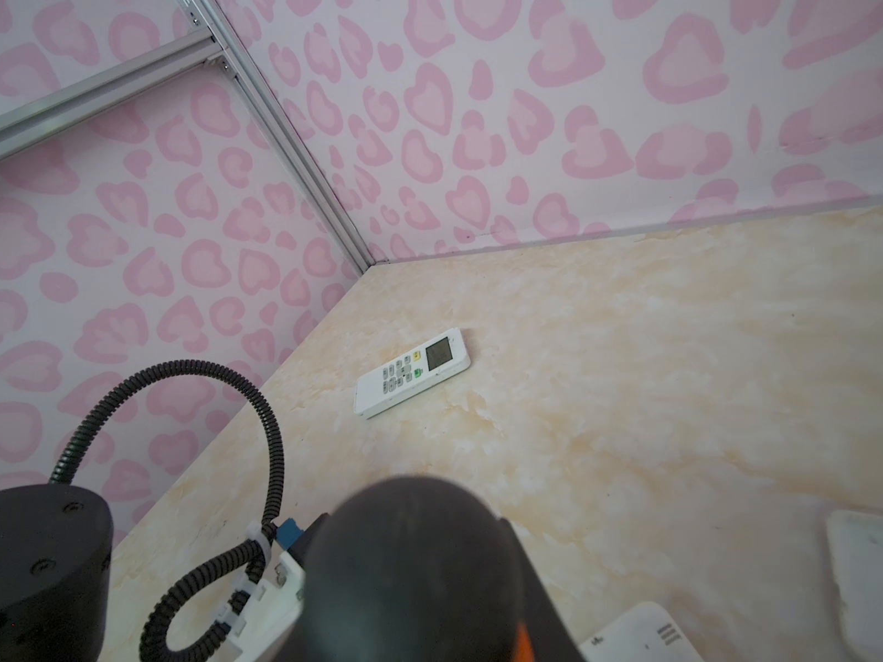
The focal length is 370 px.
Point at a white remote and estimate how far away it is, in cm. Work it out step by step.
Location: (428, 364)
Opposite edges: (355, 402), (464, 346)
Size in pixels = √((464 - 355)² + (402 - 346)²) = 123 px
Actual size ≈ 12.8 cm
Distance from the camera = focal length · actual size / size in pixels = 370 · 12.8 / 123 = 38.5 cm
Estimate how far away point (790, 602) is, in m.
0.160
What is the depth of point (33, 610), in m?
0.116
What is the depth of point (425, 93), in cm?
45.9
